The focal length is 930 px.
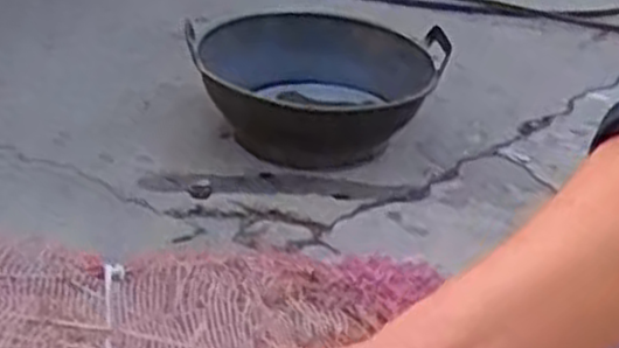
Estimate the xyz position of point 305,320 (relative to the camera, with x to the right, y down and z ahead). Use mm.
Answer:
(-4, 150, 960)

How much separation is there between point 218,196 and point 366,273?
33.9 cm

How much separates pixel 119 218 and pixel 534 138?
705mm

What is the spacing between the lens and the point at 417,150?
5.058ft

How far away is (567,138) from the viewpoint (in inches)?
60.99

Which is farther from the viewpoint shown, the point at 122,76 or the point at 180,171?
the point at 122,76

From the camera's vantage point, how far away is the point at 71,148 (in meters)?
1.360

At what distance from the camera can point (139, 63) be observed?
1714 millimetres

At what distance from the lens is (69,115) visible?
1.475 metres

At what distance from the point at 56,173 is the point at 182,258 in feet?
1.123

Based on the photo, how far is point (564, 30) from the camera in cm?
197.0

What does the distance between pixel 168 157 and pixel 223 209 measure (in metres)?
0.147

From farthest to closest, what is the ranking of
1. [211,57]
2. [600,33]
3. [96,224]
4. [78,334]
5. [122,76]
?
[600,33], [122,76], [211,57], [96,224], [78,334]

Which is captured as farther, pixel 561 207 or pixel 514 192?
pixel 514 192

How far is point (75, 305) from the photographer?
866 mm

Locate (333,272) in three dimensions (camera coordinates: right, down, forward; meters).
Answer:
(0.027, 0.110, 1.045)

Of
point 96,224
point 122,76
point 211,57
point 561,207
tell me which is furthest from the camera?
point 122,76

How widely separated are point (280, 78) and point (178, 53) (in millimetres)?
320

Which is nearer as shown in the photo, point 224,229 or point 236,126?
point 224,229

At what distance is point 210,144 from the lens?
55.90 inches

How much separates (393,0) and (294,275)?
1.149 metres

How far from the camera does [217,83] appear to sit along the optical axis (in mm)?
1419

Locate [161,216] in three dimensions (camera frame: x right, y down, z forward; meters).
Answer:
(-0.196, 0.057, 1.238)
